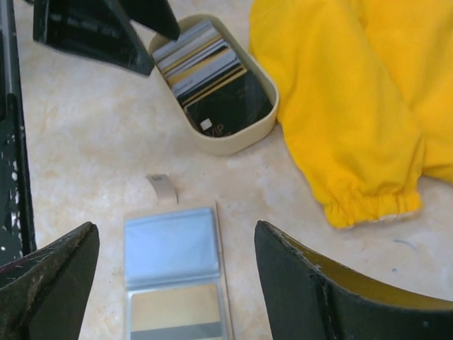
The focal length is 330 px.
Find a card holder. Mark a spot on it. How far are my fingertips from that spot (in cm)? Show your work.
Where the fingertips would meet: at (176, 229), depth ≈ 14.9 cm
Card holder: at (217, 143), depth ≈ 33.8 cm
Forward = object depth - fingertip depth = 33.8 - 14.9 = 18.9 cm
Right of the fingertips ≈ 3.7 cm
Down from the fingertips ≈ -6.2 cm
Straight-line distance = √(forward² + right² + down²) = √(18.9² + 3.7² + (-6.2)²) = 20.2 cm
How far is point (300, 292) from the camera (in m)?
0.095
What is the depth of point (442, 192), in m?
0.312
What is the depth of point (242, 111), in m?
0.361
